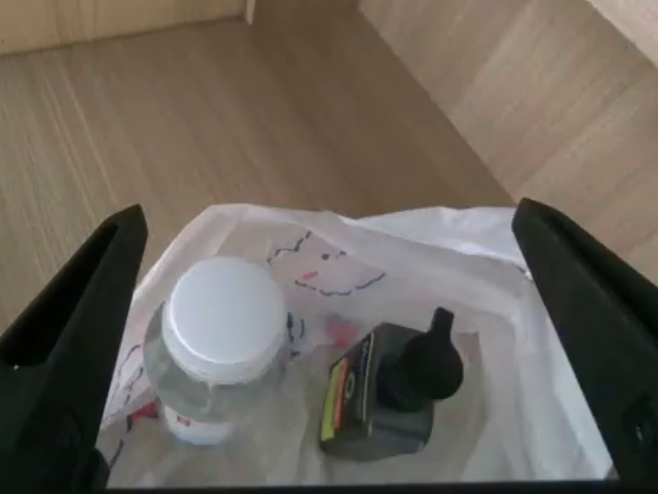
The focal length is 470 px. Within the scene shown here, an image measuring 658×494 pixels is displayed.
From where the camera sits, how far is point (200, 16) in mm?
467

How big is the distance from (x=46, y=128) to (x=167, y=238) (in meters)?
0.139

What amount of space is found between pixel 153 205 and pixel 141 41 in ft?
0.609

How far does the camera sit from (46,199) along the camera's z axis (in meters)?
0.330

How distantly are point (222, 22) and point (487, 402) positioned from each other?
1.414 ft

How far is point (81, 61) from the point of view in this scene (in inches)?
15.70

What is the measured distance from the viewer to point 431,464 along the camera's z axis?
33.3 cm

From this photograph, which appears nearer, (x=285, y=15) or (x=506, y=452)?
(x=506, y=452)

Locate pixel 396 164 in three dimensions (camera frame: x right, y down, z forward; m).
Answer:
(0.062, -0.077, 0.445)

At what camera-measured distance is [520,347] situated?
1.283ft

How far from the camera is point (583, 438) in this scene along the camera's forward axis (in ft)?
1.192

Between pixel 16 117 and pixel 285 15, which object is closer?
pixel 16 117

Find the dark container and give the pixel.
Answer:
(386, 388)

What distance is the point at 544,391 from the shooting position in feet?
1.249

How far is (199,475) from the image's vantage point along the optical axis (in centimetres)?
27.1

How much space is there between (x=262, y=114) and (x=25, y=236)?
223mm

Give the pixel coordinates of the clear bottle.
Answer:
(218,343)

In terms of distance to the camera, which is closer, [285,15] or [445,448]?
[445,448]

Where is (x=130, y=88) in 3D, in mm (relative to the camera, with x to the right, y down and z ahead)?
(-175, -140, 400)
